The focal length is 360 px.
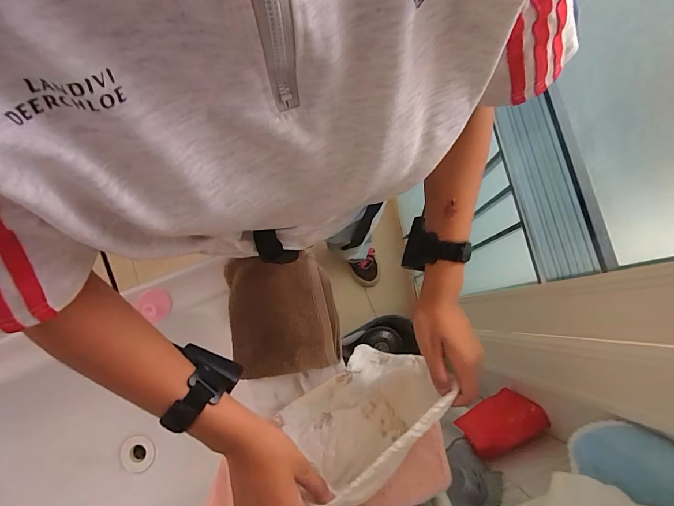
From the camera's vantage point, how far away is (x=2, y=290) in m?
0.218

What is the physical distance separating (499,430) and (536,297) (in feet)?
0.790

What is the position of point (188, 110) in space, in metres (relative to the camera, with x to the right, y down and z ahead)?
(-0.079, -0.076, 0.191)

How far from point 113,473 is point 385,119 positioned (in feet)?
2.419

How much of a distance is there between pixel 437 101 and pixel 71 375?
787 mm

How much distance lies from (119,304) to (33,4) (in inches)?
10.60

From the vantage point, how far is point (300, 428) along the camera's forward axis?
0.476 m

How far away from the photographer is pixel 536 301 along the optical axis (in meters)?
0.536

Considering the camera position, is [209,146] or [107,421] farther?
[107,421]

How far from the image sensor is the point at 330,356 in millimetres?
493

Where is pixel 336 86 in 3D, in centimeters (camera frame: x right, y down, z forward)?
(0.0, -9.7, 21.0)

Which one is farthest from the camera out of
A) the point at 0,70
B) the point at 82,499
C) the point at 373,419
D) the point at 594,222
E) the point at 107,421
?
the point at 107,421

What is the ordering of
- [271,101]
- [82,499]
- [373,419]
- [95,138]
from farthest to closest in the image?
[82,499], [373,419], [271,101], [95,138]

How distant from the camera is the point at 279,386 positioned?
1.753ft

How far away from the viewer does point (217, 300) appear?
566mm

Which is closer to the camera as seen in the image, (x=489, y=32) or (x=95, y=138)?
(x=95, y=138)

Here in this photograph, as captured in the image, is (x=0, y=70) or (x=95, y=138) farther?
(x=95, y=138)

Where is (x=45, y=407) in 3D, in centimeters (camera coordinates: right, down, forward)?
(-52.1, 27.6, 64.0)

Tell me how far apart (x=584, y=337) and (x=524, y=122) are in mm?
295

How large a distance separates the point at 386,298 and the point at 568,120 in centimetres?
100.5

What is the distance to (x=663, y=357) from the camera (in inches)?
13.44

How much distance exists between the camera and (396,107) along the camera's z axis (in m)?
0.222

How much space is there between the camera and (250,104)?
200 millimetres
